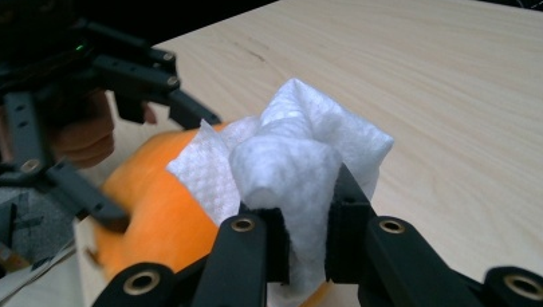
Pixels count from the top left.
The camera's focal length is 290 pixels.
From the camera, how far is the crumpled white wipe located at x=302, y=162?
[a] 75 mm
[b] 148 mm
[a]
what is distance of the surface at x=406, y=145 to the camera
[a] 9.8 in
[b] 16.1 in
[a]
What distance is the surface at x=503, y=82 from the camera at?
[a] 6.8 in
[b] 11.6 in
[b]
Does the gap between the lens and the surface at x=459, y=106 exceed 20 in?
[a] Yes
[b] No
[b]
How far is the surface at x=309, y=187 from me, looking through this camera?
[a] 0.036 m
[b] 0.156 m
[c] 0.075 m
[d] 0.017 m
[c]
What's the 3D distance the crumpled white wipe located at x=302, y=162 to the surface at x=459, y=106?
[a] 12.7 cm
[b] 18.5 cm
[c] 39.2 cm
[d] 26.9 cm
[d]
